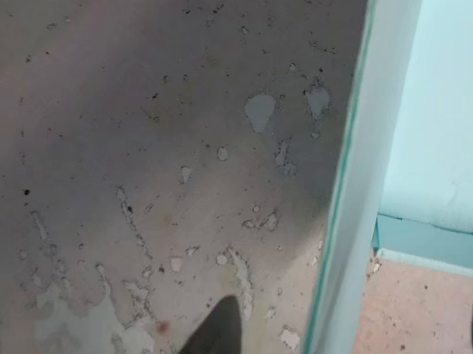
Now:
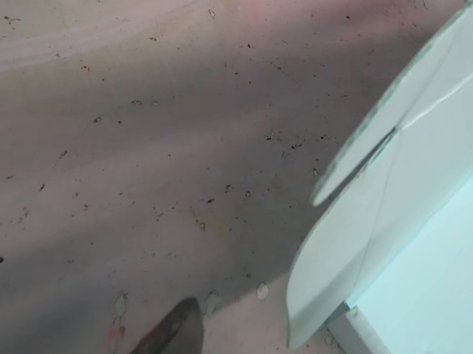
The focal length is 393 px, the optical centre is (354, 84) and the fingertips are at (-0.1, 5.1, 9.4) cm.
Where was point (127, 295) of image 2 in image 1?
[122, 187]
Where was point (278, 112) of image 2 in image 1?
out of view
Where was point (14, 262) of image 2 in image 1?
[37, 190]
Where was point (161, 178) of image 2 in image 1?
[106, 90]
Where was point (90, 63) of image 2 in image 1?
out of view
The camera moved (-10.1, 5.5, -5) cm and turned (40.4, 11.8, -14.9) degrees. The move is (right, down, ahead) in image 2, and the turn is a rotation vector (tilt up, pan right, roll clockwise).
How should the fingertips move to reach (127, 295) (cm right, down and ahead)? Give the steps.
Match in image 1: (122, 187)
Lens distortion: small
Corrected for the turn = (122, 187) rotated by (-40.4, -11.8, 14.9) degrees = (-318, 562)
Disparity in x = -318 - 127 = -445 px
Pixels from centre = -318 - 354 = -672 px
Depth = (focal length · move right - pixels from centre · move ahead) / disparity = (393 · (-10.1) - (-672) · (-5)) / (-445) = (-3969.3 - 3360) / (-445) = -7329.3 / (-445) = 16.5 cm
Right of the camera ≈ -9.5 cm
Down from the camera ≈ 8.2 cm
From the fingertips = (right, down, depth) - fingertips = (-9.5, 8.2, 16.5) - (-0.1, 5.1, 9.4) = (-9.4, 3.1, 7.1) cm
Between the fingers? no
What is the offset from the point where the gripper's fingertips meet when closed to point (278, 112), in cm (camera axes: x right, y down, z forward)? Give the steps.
Match in image 1: out of view, so can't triangulate
Depth ≈ 26.2 cm
Right of the camera ≈ -5.0 cm
Down from the camera ≈ 1.7 cm
From the fingertips = (right, down, depth) - fingertips = (-5.0, 1.7, 26.2) - (-0.1, 5.1, 9.4) = (-4.9, -3.4, 16.8) cm
Between the fingers? no
